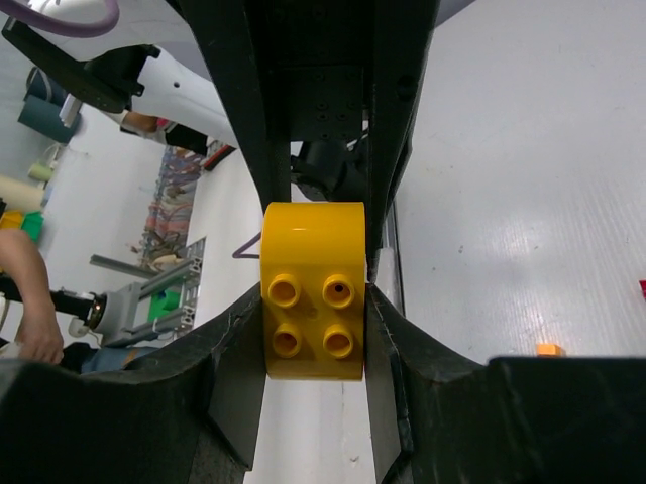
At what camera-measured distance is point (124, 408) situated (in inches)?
1.89

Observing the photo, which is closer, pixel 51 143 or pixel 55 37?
pixel 55 37

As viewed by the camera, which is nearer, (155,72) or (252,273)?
(155,72)

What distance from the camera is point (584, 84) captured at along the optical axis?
1.426 feet

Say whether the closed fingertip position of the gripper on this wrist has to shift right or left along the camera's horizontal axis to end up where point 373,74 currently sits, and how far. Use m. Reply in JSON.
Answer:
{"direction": "right", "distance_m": 0.020}

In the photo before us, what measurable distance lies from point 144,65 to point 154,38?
0.120 m

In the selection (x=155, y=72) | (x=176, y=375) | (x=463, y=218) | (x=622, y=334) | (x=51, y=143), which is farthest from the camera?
(x=51, y=143)

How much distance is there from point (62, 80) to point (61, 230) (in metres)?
1.994

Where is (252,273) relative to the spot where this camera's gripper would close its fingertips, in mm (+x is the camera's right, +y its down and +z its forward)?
(-145, 46, 612)

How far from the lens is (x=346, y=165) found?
554 mm

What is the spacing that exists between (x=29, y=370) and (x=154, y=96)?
459 millimetres

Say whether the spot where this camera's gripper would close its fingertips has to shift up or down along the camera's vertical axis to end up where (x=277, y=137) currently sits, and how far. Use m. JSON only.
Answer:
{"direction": "up", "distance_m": 0.060}

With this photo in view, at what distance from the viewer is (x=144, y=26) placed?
303 mm

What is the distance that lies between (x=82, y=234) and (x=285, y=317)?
235.1 centimetres

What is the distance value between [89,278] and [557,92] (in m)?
2.196

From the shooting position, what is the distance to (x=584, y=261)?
1.230 ft

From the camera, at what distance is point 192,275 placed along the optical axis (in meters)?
0.902

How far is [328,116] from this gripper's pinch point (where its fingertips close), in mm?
81

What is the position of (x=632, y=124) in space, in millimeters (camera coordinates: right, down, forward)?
(297, -114, 388)

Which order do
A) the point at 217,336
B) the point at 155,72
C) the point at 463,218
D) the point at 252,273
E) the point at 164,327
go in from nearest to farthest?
1. the point at 217,336
2. the point at 155,72
3. the point at 463,218
4. the point at 252,273
5. the point at 164,327

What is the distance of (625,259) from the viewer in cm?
35.3

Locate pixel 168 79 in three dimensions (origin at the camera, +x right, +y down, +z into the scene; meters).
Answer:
(-0.178, -0.176, 0.429)

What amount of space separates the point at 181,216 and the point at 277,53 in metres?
2.151

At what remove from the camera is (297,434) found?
55.8 cm

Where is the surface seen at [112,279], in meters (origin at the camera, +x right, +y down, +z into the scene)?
(-1.151, 0.210, 2.074)

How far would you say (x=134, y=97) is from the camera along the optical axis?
42.4 centimetres
